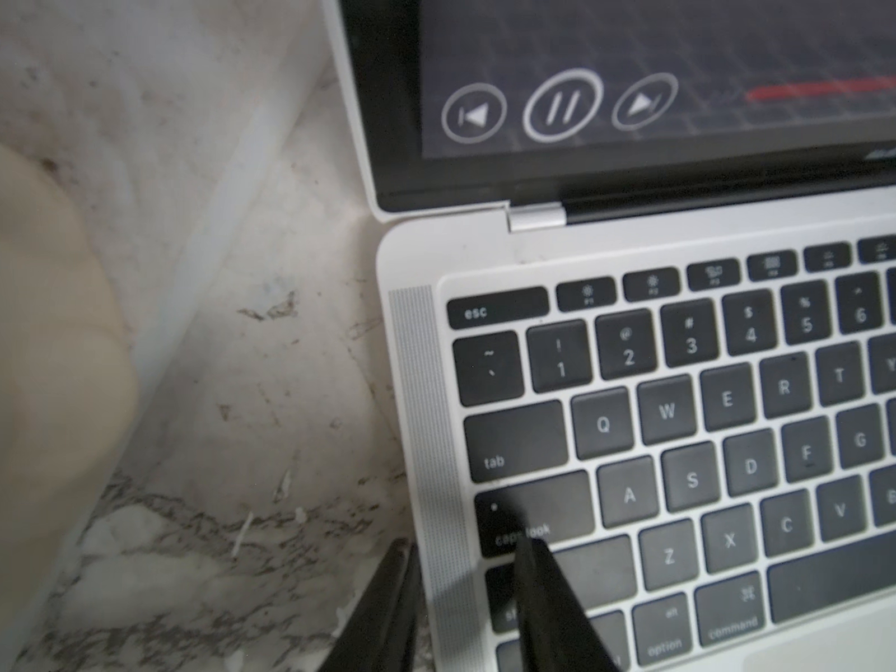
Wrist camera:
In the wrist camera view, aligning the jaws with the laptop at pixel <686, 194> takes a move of 60 mm to the right and 75 mm up.
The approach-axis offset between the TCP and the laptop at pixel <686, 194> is 46 mm.
